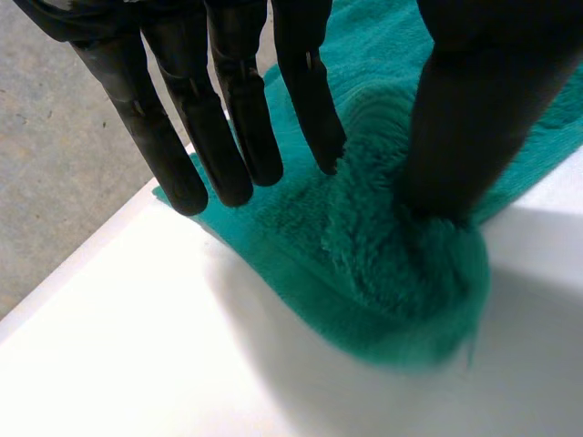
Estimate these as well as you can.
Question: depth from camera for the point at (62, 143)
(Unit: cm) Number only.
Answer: 49.3

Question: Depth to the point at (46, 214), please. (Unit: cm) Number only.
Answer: 50.0

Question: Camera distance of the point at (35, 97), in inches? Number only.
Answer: 18.5

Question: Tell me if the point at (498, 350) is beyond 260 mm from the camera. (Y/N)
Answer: N.

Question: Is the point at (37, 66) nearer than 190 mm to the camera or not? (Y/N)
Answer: N.

